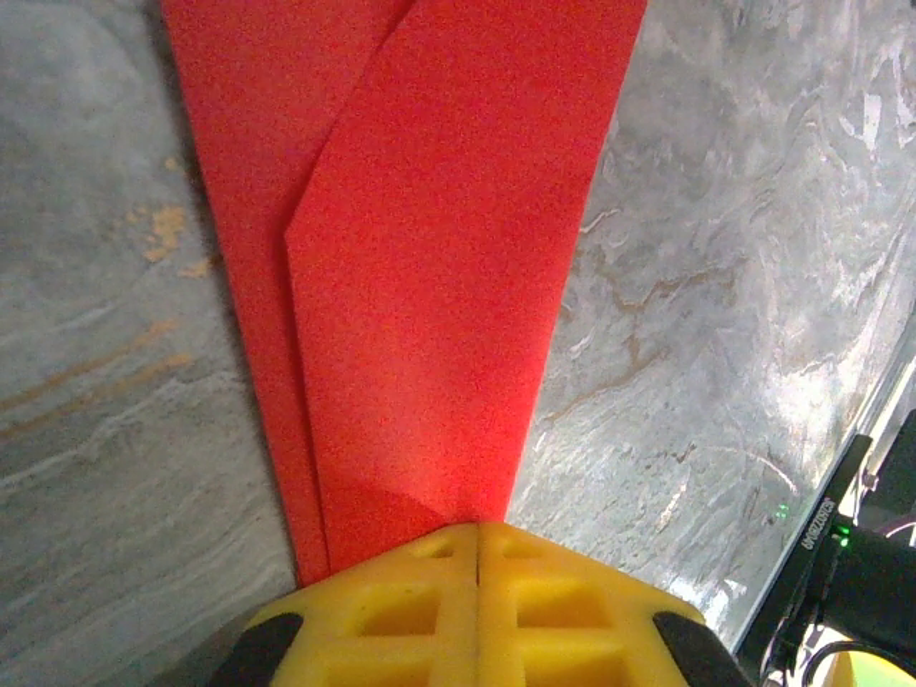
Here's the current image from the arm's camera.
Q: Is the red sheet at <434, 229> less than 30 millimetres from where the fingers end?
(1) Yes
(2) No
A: (2) No
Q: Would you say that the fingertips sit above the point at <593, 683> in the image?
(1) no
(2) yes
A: (2) yes
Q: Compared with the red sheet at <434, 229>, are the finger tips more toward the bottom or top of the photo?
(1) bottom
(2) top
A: (1) bottom
